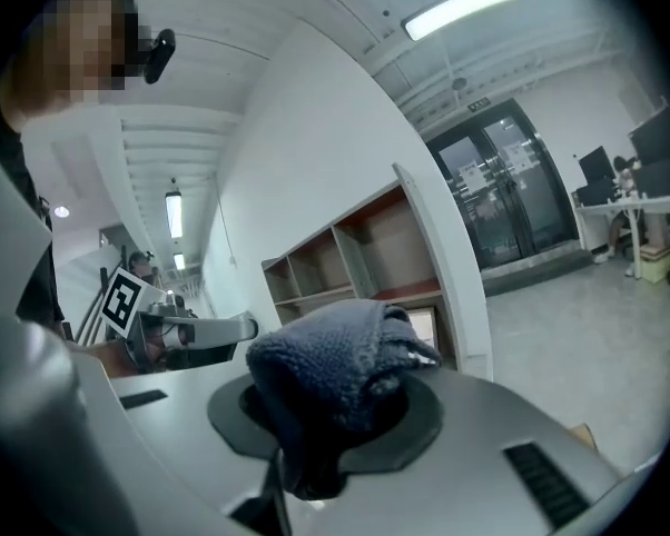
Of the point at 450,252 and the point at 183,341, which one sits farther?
the point at 450,252

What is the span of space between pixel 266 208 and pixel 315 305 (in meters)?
0.720

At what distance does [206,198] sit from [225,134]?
1.238 metres

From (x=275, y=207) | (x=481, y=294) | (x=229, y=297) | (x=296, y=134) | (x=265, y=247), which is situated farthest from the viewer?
(x=229, y=297)

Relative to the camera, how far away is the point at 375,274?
24.60 inches

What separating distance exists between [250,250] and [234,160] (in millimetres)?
949

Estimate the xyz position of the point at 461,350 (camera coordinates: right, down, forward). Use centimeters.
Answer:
(33.0, 21.7, 35.7)

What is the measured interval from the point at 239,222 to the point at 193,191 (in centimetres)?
146.8

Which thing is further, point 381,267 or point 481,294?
point 381,267

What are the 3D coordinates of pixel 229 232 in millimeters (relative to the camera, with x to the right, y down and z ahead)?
(-1175, -391, 1678)

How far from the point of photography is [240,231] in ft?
4.718

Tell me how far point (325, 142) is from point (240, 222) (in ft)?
3.727

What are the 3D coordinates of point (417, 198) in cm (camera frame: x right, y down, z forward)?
(22.1, -18.4, 40.3)

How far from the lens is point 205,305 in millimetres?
3290

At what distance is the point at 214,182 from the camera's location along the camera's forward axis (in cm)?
190.5

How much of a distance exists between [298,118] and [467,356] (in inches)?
50.35

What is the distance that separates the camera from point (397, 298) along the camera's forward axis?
44.4cm

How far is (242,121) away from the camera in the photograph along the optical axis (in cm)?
114.1

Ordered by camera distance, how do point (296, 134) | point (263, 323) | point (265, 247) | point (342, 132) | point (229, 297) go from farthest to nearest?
point (229, 297)
point (263, 323)
point (265, 247)
point (296, 134)
point (342, 132)

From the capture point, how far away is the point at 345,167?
1.997 feet

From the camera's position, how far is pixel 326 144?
638 mm

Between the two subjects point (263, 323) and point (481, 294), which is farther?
point (263, 323)

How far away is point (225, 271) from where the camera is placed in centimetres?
212.3
